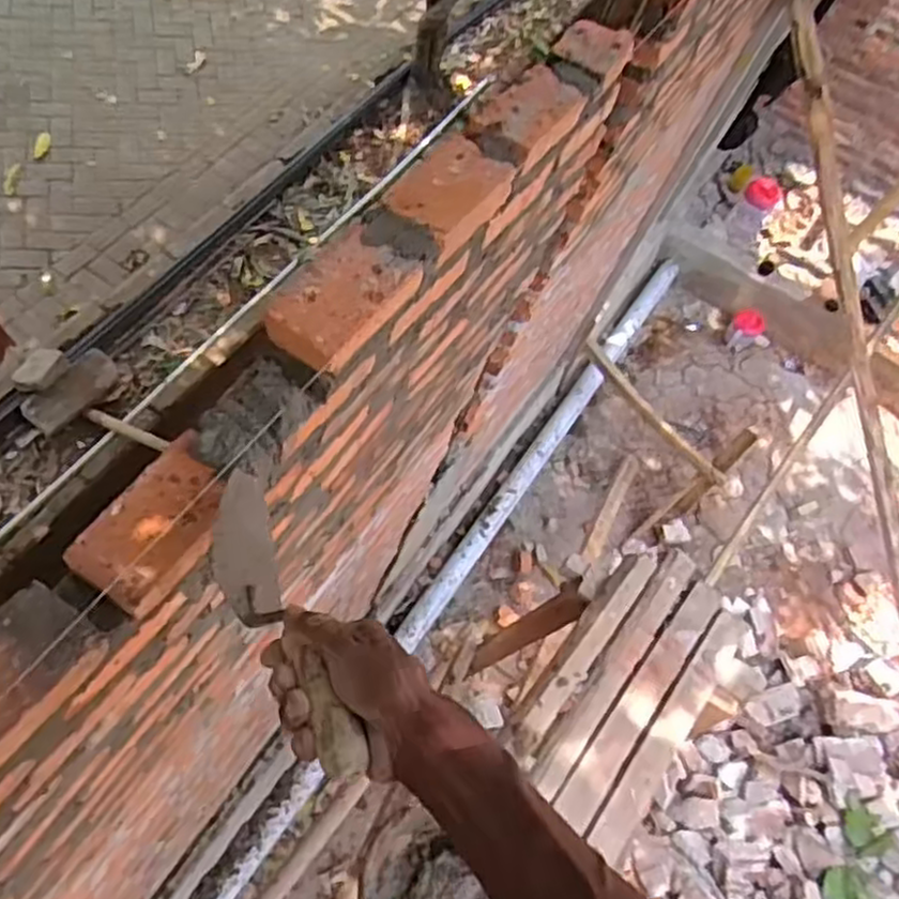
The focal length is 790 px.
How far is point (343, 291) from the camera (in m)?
0.731
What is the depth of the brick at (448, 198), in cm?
84.3
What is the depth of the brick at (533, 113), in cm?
91.5
